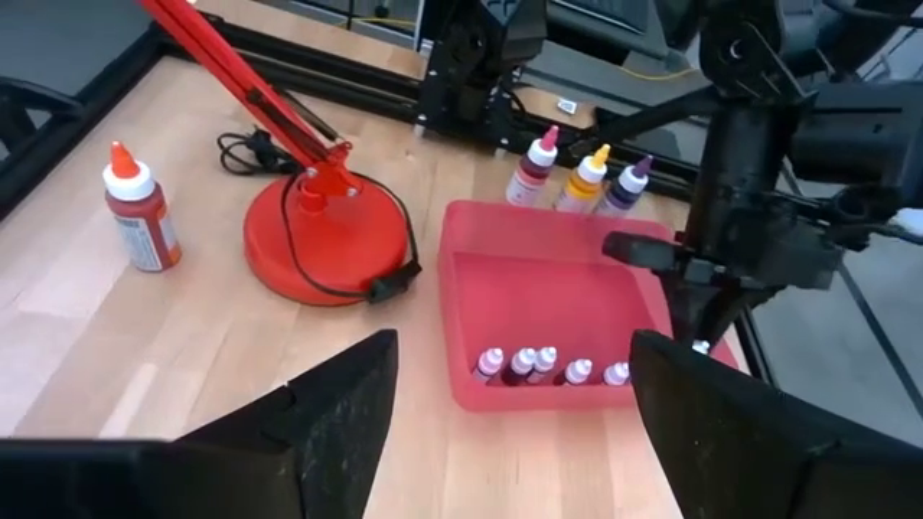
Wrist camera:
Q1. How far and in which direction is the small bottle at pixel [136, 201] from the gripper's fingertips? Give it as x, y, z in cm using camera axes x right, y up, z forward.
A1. [-24.1, 6.3, 21.5]

